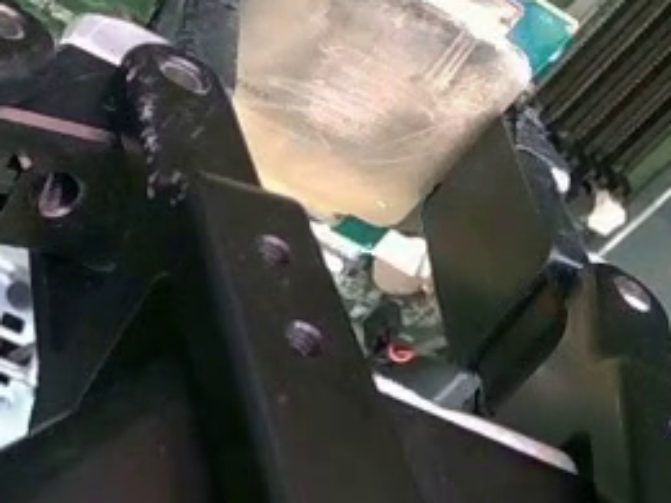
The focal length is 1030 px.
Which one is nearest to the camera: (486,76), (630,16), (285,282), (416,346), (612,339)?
(285,282)

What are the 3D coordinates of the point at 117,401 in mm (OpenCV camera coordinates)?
(-16, 11, 76)

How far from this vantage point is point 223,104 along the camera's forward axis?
0.110 meters

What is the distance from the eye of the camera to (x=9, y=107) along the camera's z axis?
0.100m

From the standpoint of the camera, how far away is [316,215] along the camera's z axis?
16.3 centimetres

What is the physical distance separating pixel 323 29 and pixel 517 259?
40 millimetres

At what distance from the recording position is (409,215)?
169mm

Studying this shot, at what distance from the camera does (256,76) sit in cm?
14.5

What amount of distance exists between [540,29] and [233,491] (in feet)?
0.314

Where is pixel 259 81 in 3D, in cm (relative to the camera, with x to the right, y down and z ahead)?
(-1.1, -2.4, 14.5)

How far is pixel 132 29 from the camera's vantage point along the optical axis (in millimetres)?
124

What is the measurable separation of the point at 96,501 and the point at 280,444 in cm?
1.2

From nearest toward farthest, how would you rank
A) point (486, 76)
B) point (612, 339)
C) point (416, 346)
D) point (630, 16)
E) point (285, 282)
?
point (285, 282), point (612, 339), point (486, 76), point (630, 16), point (416, 346)

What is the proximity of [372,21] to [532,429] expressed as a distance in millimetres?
59

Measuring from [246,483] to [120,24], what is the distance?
0.239 ft

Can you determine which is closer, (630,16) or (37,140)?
(37,140)

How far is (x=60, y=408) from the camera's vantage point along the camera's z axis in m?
0.097

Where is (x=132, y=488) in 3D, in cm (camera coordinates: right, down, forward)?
(-1.3, 1.6, 6.9)

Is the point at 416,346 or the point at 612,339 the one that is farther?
the point at 416,346

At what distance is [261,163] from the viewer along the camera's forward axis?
15.5cm

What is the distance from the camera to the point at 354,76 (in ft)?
0.473

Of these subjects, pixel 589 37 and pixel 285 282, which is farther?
pixel 589 37
